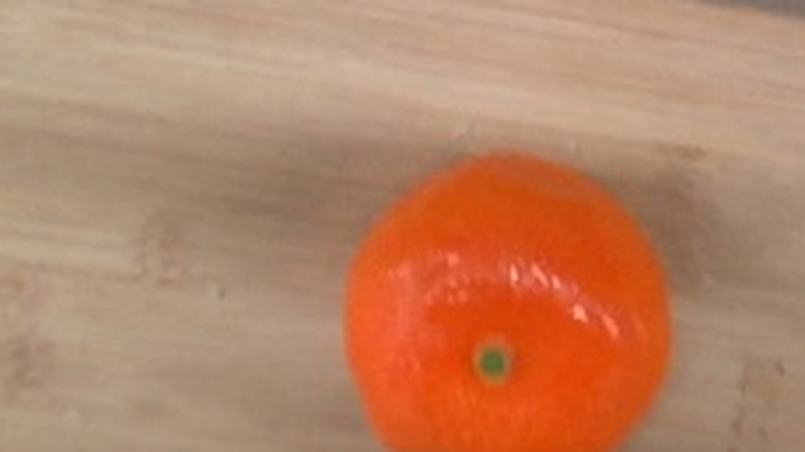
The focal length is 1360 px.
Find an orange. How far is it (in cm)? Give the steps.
Pixel: (505, 289)
Opposite edges: (344, 320), (670, 320)
Size in the image = 670 - 344 = 326 px
Actual size ~ 7.1 cm
Depth = focal length * actual size / size in the image = 1360 * 7.1 / 326 = 29.6 cm
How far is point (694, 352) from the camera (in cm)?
34.2
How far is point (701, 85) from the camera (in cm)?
32.8
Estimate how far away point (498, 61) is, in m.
0.327
